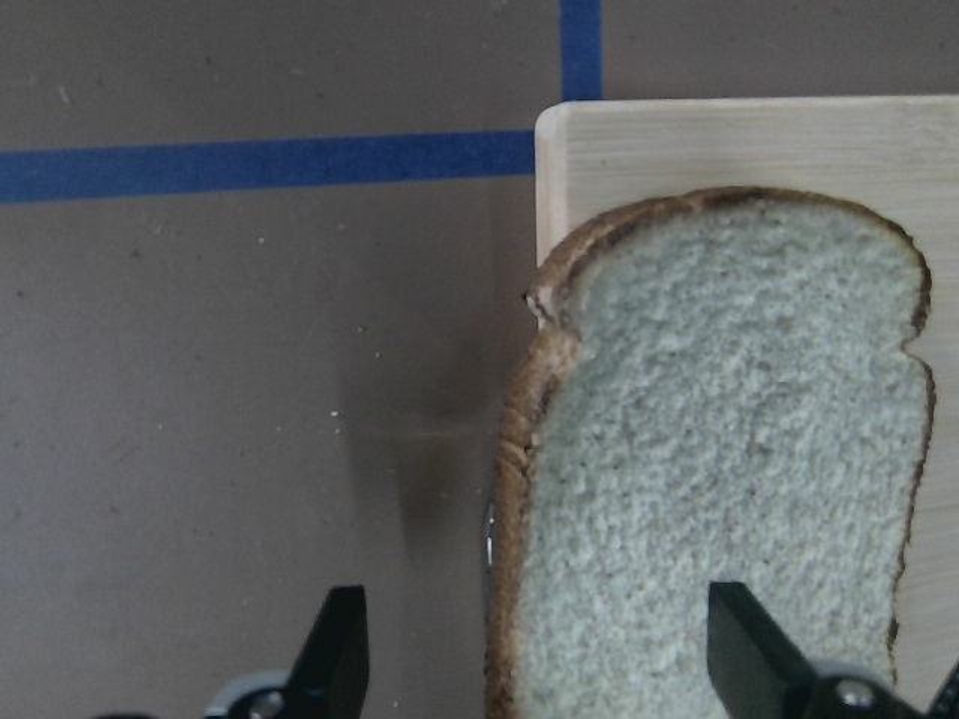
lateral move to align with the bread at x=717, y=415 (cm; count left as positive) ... -4.1
